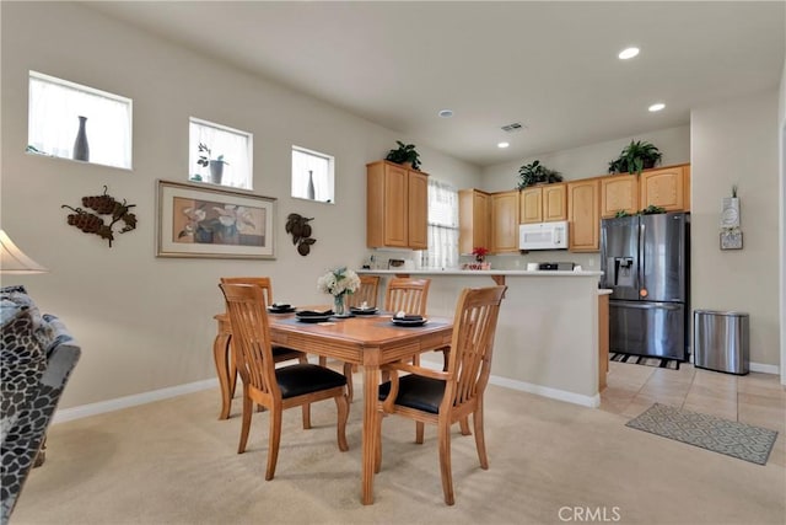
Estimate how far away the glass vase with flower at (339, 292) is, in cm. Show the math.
Edges: (339, 268), (339, 316)
True span ≈ 30.7 cm
Span in pixels = 316 - 268 = 48 px
Focal length ≈ 390 px
Depth = focal length × true span / span in pixels = 390 × 30.7 / 48 = 249.4 cm
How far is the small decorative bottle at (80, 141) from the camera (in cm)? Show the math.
Edges: (83, 116), (80, 161)
True span ≈ 33.6 cm
Span in pixels = √((83 - 80)² + (161 - 116)²) = 45 px
Depth = focal length × true span / span in pixels = 390 × 33.6 / 45 = 291.2 cm
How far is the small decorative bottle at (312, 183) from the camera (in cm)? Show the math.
Edges: (310, 170), (311, 200)
True span ≈ 34.1 cm
Span in pixels = √((311 - 310)² + (200 - 170)²) = 30 px
Depth = focal length × true span / span in pixels = 390 × 34.1 / 30 = 443.3 cm
